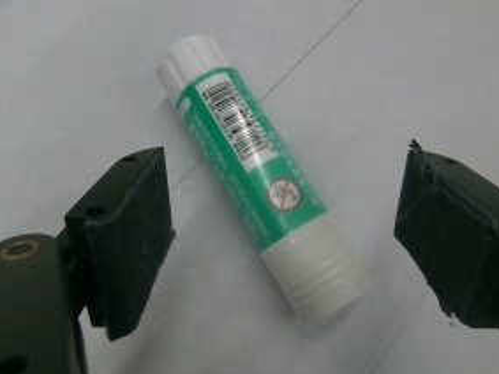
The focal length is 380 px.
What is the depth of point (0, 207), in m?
0.126
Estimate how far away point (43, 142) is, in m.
0.133
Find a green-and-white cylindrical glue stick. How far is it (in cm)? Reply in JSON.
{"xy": [312, 260], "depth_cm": 11.0}
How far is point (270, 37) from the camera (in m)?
0.153
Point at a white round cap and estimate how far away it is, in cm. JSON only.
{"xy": [194, 57], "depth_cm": 12.0}
